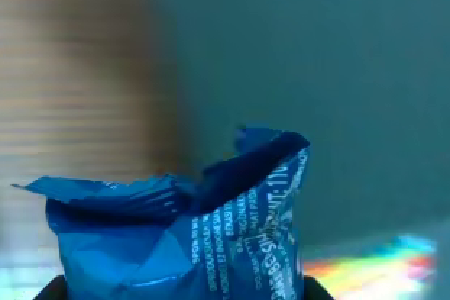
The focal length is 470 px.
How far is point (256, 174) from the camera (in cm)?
7.9
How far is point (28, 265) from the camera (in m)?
0.23
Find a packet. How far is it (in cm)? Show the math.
Location: (181, 260)
Endpoints: (62, 261), (300, 261)
Span in the image = 300 - 62 = 238 px
Real span ≈ 4.0 cm
Depth = focal length * real span / span in the image = 470 * 4.0 / 238 = 7.9 cm
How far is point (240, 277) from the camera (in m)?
0.07
